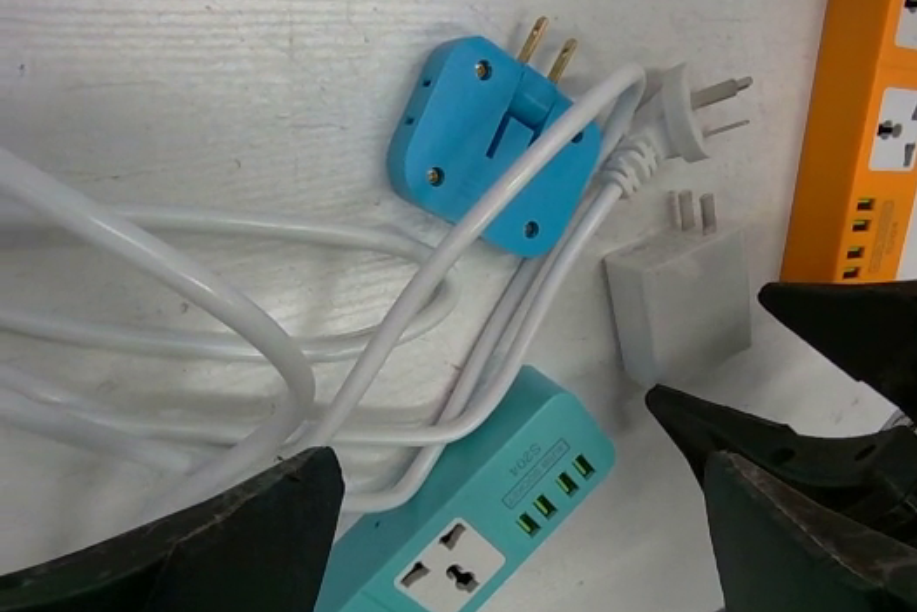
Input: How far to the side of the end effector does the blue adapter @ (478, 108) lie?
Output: Best guess: 16 mm left.
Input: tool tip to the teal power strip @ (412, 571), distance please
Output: Estimated at 122 mm.
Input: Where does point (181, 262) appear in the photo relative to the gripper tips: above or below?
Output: Point (181, 262) appears above the gripper tips in the photo.
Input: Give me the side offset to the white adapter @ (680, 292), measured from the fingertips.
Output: Close to 58 mm right.
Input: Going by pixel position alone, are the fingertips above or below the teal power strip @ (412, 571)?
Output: In the picture, the fingertips are above the teal power strip @ (412, 571).
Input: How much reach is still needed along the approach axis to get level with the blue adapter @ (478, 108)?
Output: 123 mm along the approach axis.
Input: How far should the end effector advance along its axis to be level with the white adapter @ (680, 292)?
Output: About 120 mm along the axis.
